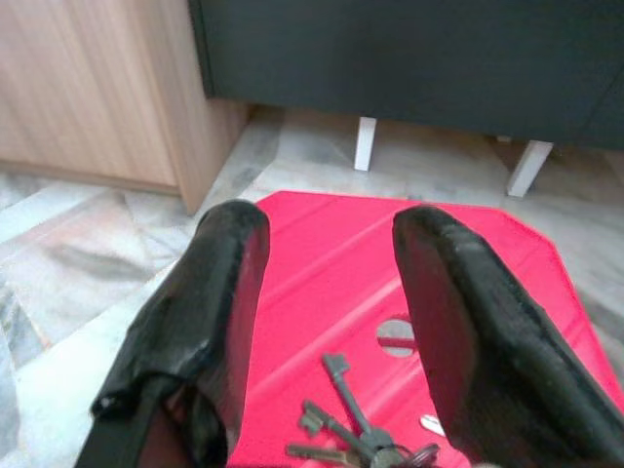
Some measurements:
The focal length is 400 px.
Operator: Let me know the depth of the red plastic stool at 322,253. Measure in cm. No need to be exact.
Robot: 30 centimeters.
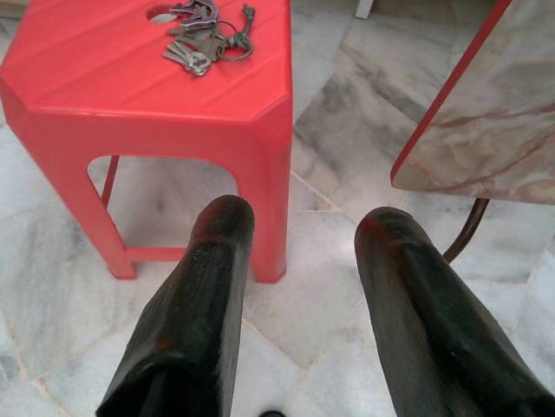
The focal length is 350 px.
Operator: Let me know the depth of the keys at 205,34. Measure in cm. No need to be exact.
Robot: 34 centimeters.
